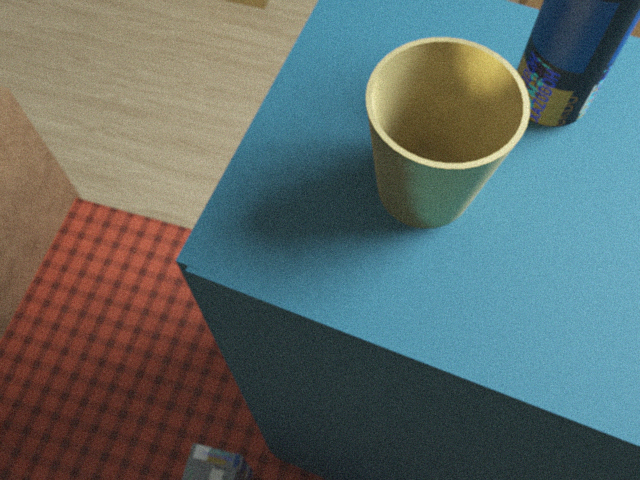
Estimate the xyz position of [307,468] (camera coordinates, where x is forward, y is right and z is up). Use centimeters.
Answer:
(106.8, -2.0, -36.7)

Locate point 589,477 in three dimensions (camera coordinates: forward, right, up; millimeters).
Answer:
(450, 182, -161)

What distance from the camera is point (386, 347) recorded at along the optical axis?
38.1 cm

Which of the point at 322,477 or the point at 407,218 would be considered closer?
the point at 407,218

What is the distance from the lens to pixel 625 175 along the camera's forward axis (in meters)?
0.430

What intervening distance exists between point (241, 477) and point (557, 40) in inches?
31.47

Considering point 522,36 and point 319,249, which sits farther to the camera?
point 522,36

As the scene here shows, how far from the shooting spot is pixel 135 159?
8.034 ft

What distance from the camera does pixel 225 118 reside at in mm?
2526

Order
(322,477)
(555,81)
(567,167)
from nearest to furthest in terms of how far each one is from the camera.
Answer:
(555,81) < (567,167) < (322,477)

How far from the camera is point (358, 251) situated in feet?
1.336

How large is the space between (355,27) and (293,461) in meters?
0.769

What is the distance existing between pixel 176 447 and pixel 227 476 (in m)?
0.231

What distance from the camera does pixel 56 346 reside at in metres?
1.200

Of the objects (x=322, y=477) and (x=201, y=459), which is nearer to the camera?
(x=201, y=459)

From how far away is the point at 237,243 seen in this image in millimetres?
410

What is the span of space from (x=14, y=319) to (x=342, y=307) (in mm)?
1017

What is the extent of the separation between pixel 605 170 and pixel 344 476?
0.681 meters

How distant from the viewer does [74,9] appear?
277.5cm

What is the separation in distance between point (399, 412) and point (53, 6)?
110.10 inches

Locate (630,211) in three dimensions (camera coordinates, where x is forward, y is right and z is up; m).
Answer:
(0.418, 0.195, 0.018)

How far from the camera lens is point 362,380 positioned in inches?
18.22

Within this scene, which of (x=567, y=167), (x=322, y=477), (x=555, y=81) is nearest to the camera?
(x=555, y=81)
